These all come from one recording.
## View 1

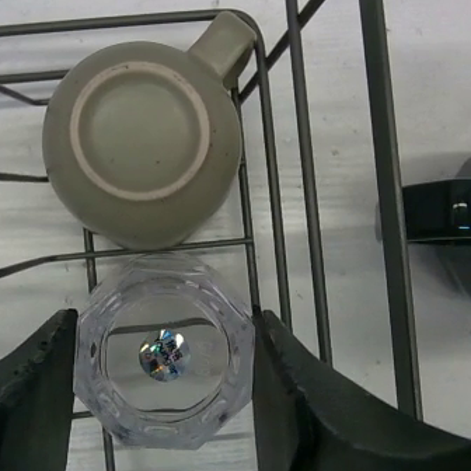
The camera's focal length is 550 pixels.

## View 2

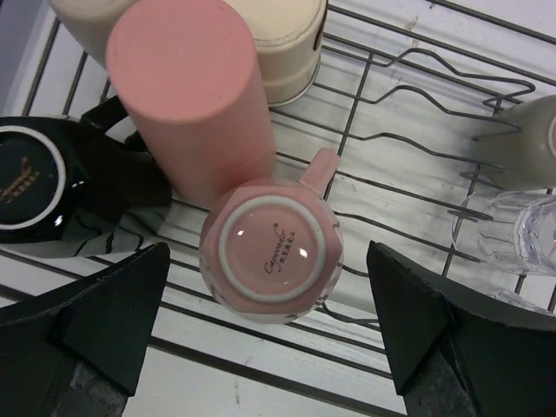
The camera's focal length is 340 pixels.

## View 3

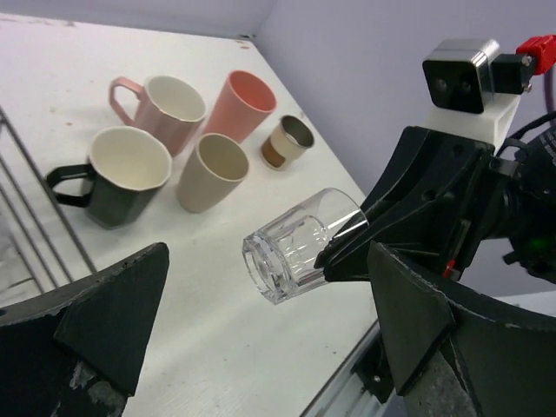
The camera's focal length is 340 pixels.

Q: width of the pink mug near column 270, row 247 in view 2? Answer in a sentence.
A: The pink mug near column 270, row 247 in view 2 is roughly 6.3 cm across.
